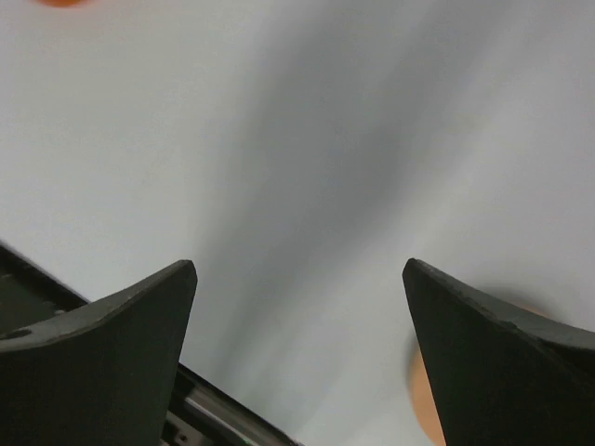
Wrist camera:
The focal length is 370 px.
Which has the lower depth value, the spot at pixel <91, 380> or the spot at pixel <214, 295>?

the spot at pixel <91, 380>

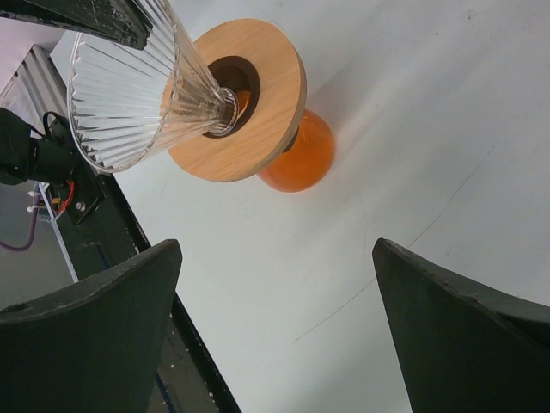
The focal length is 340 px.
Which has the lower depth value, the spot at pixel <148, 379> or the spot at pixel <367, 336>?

the spot at pixel <148, 379>

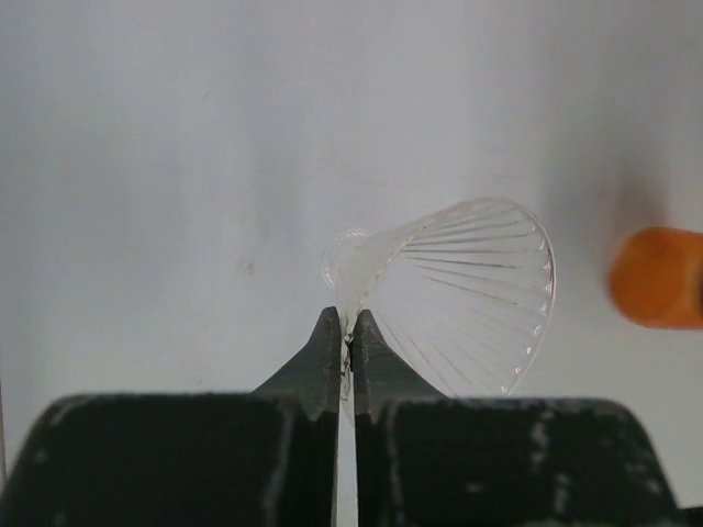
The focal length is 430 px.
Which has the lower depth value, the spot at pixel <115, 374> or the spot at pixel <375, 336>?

the spot at pixel <375, 336>

